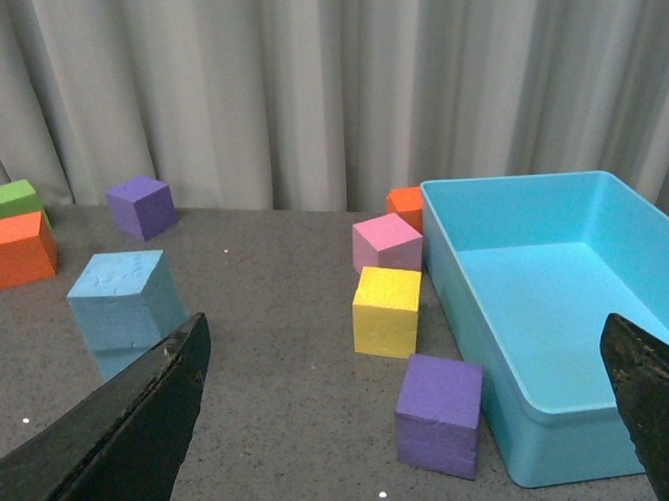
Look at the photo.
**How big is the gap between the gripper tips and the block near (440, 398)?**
27.2 centimetres

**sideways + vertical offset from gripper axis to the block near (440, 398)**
right by 5.2 centimetres; down by 21.5 centimetres

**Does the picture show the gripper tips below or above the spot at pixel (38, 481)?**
above

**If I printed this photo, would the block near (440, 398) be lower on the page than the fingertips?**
yes

